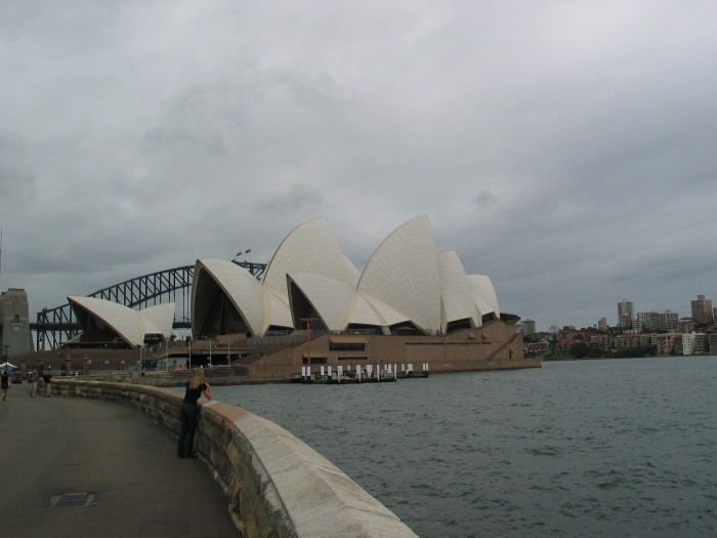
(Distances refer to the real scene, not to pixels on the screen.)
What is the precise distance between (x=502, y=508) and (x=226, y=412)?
6744 mm

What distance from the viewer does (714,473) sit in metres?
15.5

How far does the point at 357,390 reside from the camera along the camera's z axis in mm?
52062

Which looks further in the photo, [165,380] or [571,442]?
[165,380]

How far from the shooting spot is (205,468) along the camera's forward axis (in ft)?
25.4

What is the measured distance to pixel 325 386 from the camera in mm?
60281

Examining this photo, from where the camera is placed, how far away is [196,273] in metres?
78.6

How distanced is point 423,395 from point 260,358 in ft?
99.5

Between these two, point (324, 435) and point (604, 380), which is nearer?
point (324, 435)

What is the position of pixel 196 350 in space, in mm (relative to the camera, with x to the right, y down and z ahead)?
(-19316, 9750, 76062)

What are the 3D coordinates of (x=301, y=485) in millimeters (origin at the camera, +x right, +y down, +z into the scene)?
(-331, 1260, 3727)

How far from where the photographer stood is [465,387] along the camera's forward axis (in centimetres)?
5191

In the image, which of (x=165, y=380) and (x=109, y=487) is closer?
(x=109, y=487)

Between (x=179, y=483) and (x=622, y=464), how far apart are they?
13222 millimetres

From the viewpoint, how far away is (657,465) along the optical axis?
16453mm

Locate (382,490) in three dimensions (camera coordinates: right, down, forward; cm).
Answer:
(50, 459, 1327)

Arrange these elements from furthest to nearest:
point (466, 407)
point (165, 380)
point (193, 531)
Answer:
point (165, 380) > point (466, 407) > point (193, 531)

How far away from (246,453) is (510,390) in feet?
143

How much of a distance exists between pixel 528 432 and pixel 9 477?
18.3 m

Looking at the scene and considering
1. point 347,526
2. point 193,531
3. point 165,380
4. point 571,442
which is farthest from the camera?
point 165,380

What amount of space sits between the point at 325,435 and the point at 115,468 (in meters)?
15.2

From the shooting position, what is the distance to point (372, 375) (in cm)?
7062

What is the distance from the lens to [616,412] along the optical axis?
97.3ft
